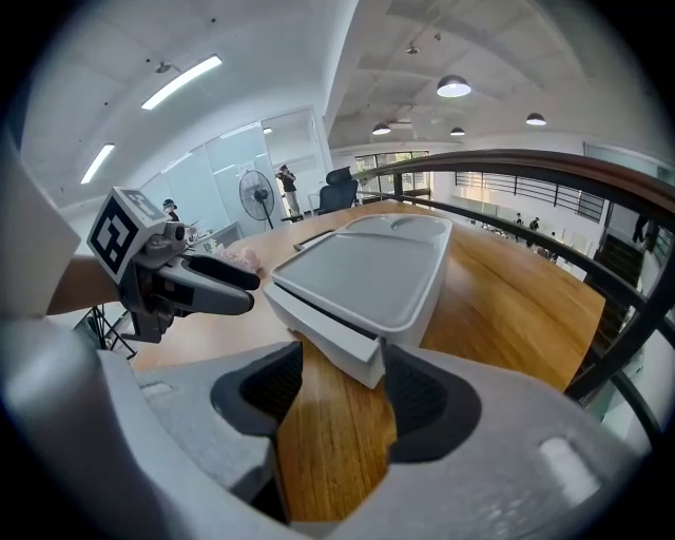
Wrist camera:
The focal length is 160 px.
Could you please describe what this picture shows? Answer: A fisheye view over a gripper's two dark-tipped jaws shows a pale grey and white container on a wooden table, with another gripper at the left and a bright, open indoor space with people in the background.
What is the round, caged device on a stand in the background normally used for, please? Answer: Moving air to cool people or a room.
When you look at this photo, can you tell me which of the two, point (x=445, y=212) or point (x=274, y=132), is positioned farther away from the camera that took it? Answer: point (x=274, y=132)
Depth of the box seen at (x=364, y=277) from the viewer? (Unit: centimetres) Answer: approx. 16.6 centimetres
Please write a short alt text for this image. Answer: Two grippers near a pale plastic container on a wooden table in a bright indoor space.
Using depth, how far is the box seen at (x=364, y=277) from point (x=310, y=189)? (Unit: centimetres) Answer: approx. 460.9 centimetres
